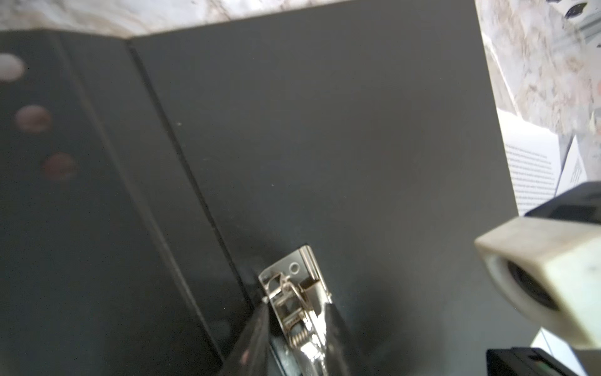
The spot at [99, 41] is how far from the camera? The depth is 7.4 cm.
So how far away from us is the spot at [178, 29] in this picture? About 9.0 cm.
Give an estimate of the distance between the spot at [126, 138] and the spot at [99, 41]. Looks like 3.3 cm.
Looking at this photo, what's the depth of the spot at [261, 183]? Around 9.6 cm.
